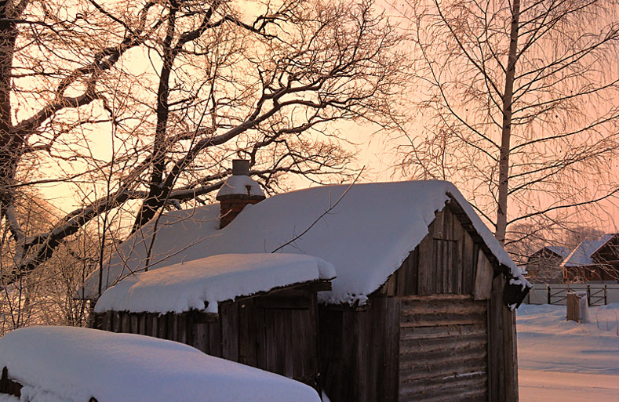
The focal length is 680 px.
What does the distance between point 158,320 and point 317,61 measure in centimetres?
1151

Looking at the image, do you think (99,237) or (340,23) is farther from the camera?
(340,23)

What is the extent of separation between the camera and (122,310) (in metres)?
8.99

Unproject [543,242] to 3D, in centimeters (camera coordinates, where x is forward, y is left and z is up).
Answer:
(1432, -500, -89)

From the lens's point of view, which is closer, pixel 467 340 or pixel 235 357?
pixel 235 357

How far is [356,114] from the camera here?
1897 centimetres

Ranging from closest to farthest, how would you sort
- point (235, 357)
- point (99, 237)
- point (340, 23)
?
point (235, 357) < point (99, 237) < point (340, 23)

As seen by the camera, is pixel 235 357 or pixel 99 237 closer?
pixel 235 357

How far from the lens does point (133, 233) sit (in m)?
12.7

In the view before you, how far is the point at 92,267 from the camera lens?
10771mm

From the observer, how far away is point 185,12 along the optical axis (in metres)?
11.7

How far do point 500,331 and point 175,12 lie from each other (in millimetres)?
8311

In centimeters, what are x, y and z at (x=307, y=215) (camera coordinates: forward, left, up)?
(1193, 3, -26)

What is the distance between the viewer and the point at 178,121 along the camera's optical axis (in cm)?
1029

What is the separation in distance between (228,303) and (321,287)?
1.39 m

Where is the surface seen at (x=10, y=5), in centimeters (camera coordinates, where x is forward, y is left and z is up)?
(1088, 464, 304)

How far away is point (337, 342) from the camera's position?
10.0m

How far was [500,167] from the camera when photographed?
14.2 m

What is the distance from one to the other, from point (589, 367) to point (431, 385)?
1230 cm

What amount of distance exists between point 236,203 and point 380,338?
483 centimetres

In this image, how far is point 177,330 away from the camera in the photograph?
8.21m

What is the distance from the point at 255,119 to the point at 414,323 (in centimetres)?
909

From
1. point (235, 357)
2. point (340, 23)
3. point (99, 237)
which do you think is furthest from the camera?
point (340, 23)
